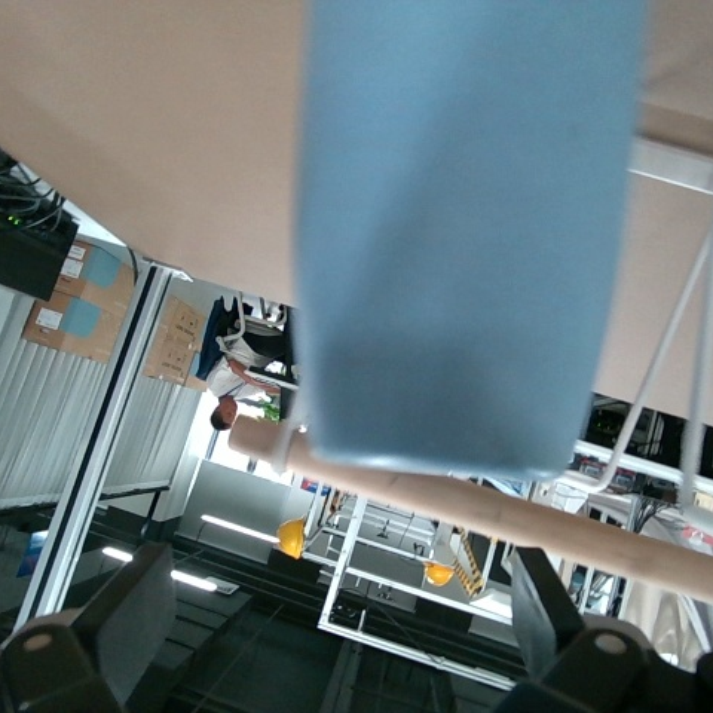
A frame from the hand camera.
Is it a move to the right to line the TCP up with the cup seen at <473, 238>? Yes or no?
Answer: Yes
